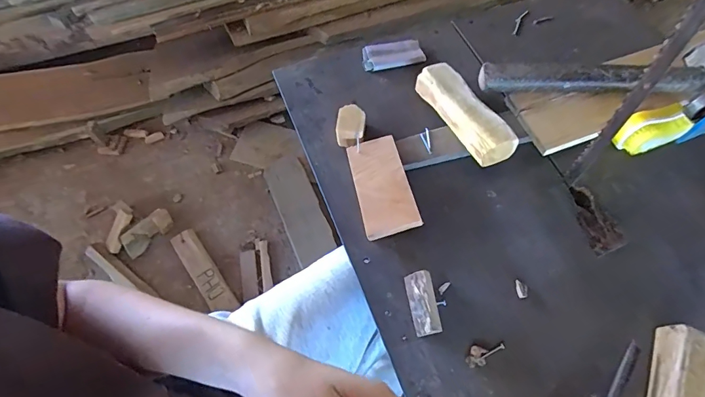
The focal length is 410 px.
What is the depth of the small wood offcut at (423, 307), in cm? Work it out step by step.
Endpoints: (415, 271), (430, 335)
True span ≈ 7.5 cm
Span in the image = √((430 - 415)² + (335 - 271)²) = 66 px
Distance from the camera = focal length × true span / span in the image = 410 × 7.5 / 66 = 46.6 cm
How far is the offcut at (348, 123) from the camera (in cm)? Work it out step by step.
Endpoints: (352, 103), (348, 147)
True span ≈ 6.2 cm
Span in the image = √((352 - 348)² + (147 - 103)²) = 44 px
Distance from the camera = focal length × true span / span in the image = 410 × 6.2 / 44 = 57.8 cm
